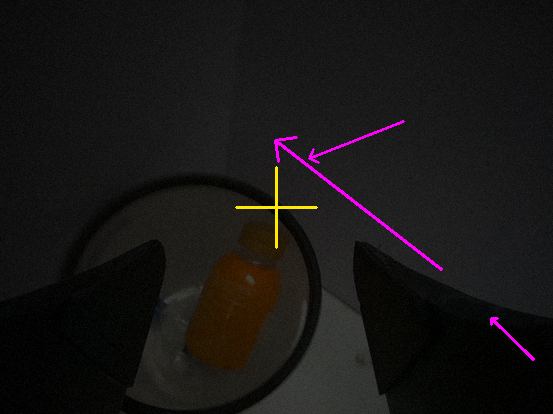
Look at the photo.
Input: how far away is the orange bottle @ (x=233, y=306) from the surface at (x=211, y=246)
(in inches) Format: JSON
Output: {"value_in": 2.4}
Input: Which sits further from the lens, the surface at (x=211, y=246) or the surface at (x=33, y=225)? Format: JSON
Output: {"value": "surface at (x=211, y=246)"}
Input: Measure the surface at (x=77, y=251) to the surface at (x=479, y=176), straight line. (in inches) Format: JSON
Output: {"value_in": 12.6}
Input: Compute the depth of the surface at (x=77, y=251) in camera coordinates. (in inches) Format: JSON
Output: {"value_in": 10.1}
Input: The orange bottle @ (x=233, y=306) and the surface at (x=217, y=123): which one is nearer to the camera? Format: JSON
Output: {"value": "orange bottle @ (x=233, y=306)"}
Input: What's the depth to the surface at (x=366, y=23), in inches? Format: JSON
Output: {"value_in": 9.6}
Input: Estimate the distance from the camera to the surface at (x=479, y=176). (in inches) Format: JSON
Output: {"value_in": 10.7}
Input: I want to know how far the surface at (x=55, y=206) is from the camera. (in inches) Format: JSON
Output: {"value_in": 9.7}
